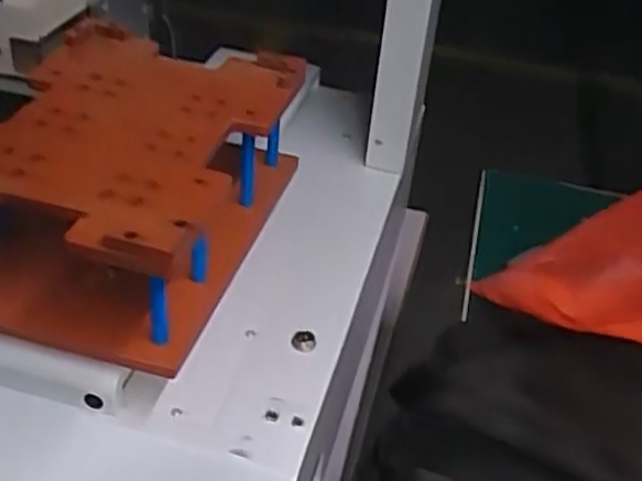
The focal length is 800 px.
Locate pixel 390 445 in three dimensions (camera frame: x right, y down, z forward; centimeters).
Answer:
(4.1, 12.1, 47.2)

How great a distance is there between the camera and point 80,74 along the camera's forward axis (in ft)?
1.969

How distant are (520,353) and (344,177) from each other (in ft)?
1.091

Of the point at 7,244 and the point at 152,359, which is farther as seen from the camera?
the point at 7,244

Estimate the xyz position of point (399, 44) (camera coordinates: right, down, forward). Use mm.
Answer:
(78, -196, 814)

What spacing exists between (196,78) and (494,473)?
0.358m

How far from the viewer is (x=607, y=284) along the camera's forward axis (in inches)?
18.01

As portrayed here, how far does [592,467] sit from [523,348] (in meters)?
0.090

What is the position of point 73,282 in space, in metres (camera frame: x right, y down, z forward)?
(-0.171, 0.029, 0.552)

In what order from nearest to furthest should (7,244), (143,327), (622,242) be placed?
1. (622,242)
2. (143,327)
3. (7,244)

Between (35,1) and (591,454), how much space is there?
521mm

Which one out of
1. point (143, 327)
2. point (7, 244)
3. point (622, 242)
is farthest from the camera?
point (7, 244)

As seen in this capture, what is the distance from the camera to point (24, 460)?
511 mm

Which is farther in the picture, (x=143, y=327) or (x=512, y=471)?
(x=143, y=327)

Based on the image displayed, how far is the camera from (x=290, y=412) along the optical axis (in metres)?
0.526

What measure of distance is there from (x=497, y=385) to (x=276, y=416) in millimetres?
144

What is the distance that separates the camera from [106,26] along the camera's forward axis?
2.147ft

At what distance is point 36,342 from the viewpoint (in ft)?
1.644

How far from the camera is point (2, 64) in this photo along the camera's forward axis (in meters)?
0.654

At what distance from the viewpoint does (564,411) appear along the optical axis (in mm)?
462

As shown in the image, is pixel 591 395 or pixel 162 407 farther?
pixel 162 407

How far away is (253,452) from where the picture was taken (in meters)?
0.498

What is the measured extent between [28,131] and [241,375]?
8.58 inches
